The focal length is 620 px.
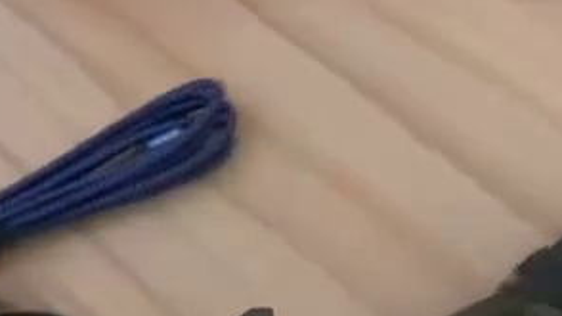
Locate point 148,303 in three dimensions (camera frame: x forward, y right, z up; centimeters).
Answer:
(19.1, -4.0, -4.5)

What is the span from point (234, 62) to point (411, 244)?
90 millimetres

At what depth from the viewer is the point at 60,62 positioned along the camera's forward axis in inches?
9.42

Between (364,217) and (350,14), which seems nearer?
(364,217)

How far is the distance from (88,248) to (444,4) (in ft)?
0.471

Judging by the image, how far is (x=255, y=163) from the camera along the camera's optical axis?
0.669ft

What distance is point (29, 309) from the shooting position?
0.198 m

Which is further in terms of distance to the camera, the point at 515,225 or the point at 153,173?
the point at 153,173

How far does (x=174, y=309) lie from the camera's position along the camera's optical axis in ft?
0.616

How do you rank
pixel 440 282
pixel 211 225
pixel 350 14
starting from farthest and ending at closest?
pixel 350 14 → pixel 211 225 → pixel 440 282

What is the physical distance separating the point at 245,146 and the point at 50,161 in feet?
0.203

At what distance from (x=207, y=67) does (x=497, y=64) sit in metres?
0.099

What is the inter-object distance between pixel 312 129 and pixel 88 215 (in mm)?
78

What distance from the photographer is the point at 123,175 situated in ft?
0.650

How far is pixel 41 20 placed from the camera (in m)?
0.250

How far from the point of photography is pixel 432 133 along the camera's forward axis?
19.5 cm

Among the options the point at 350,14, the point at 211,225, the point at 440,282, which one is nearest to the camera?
the point at 440,282

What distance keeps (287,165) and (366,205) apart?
2.9cm

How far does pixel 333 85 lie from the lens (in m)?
0.211

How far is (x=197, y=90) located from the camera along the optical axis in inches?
8.02

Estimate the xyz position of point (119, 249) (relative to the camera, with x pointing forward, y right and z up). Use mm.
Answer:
(200, -50, -30)

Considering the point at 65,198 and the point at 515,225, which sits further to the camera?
the point at 65,198

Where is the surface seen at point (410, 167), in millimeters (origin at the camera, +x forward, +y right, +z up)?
(192, 41, -3)
